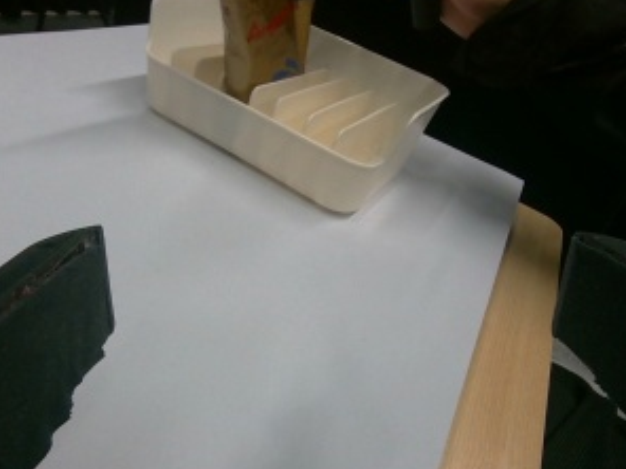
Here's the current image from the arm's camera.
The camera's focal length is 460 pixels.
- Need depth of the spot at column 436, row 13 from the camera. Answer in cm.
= 37.7
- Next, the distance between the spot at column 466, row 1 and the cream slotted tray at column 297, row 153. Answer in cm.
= 17.6
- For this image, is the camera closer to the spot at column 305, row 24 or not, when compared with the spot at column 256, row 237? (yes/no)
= No
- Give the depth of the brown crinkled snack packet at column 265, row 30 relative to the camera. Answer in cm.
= 34.0
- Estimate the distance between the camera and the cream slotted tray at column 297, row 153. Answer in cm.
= 33.7
